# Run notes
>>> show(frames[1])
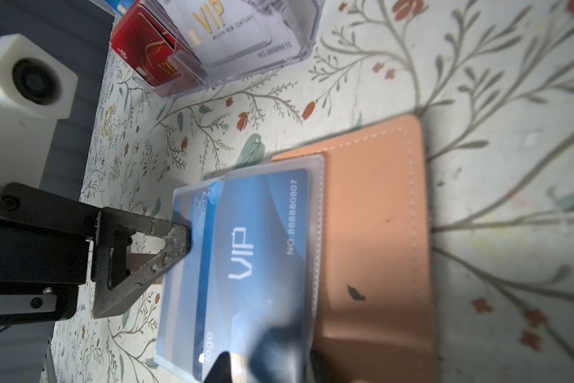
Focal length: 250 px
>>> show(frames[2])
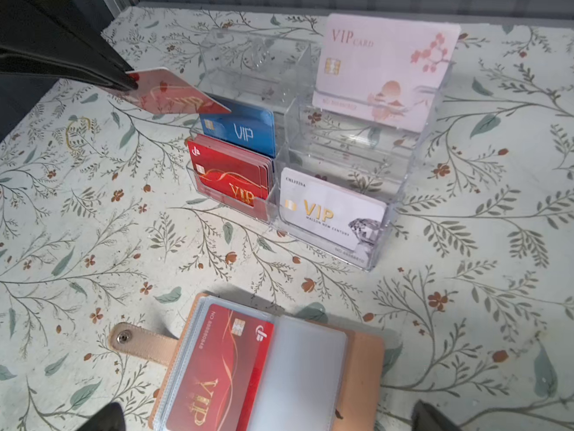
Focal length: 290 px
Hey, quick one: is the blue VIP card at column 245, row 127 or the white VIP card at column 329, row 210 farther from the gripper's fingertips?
The blue VIP card
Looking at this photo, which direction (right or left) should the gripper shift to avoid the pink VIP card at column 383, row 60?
Left
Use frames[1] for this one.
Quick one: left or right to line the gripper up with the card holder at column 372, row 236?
Right
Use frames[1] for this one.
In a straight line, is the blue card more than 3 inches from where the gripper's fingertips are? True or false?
False
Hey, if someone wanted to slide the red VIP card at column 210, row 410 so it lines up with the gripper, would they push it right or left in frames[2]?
Right
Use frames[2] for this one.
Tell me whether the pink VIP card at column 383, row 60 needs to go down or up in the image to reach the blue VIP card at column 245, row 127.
Down
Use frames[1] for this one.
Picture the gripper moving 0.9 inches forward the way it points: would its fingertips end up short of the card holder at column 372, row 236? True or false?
False
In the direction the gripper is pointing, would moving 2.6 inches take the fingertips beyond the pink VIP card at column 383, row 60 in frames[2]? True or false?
False
